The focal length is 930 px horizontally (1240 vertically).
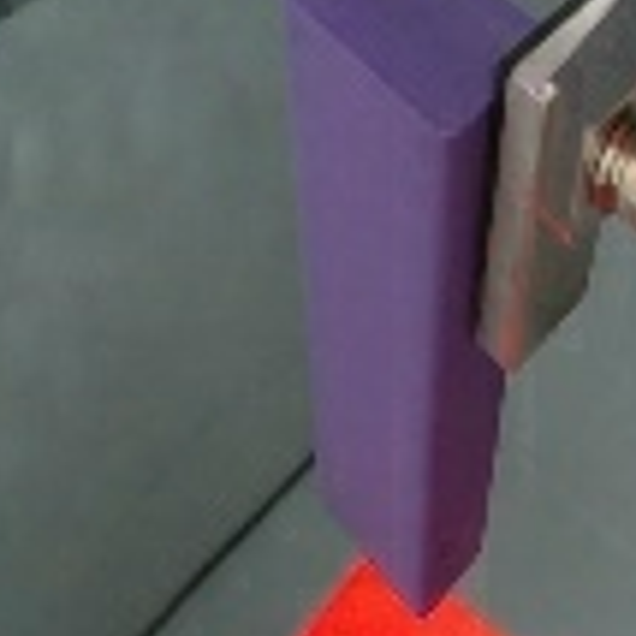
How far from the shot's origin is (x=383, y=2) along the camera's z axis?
0.131 metres

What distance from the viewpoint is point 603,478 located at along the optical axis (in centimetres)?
46.1

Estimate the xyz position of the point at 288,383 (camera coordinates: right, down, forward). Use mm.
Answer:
(-14, 25, 474)

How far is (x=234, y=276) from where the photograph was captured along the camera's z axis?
0.465m

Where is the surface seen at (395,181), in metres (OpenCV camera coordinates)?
(0.011, -0.014, 0.129)

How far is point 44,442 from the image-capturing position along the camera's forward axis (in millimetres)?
414

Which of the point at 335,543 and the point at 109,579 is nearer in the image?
the point at 109,579

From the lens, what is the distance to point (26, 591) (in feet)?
1.325

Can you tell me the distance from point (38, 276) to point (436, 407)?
0.304m

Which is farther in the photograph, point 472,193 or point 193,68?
point 193,68

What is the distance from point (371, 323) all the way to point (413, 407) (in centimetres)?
1.3

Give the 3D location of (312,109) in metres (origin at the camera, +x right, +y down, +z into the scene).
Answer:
(-0.001, -0.023, 0.141)

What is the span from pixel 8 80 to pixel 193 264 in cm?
10.1

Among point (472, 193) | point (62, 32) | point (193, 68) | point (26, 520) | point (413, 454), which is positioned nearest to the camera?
point (472, 193)

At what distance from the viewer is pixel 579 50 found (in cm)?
11.3

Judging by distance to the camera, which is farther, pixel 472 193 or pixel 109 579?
pixel 109 579

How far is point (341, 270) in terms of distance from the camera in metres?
0.154

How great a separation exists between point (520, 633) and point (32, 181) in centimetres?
26.6

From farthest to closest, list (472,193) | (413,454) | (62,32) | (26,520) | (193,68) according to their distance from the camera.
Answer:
(193,68)
(62,32)
(26,520)
(413,454)
(472,193)

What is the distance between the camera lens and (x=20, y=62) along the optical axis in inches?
16.78

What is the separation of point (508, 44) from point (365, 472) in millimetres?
79

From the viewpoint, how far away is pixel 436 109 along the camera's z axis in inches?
4.68

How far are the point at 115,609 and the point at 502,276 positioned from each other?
0.329 meters
